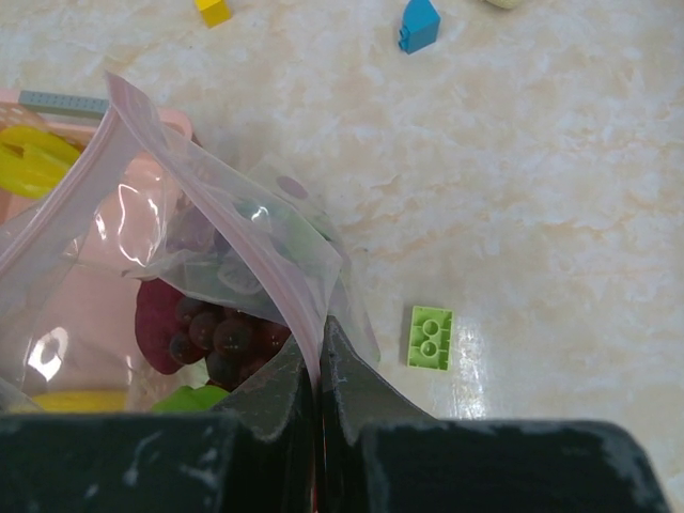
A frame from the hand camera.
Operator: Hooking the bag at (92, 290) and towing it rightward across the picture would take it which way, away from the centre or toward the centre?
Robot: toward the centre
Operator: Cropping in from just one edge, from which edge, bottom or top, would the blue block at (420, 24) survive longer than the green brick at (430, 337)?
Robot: bottom
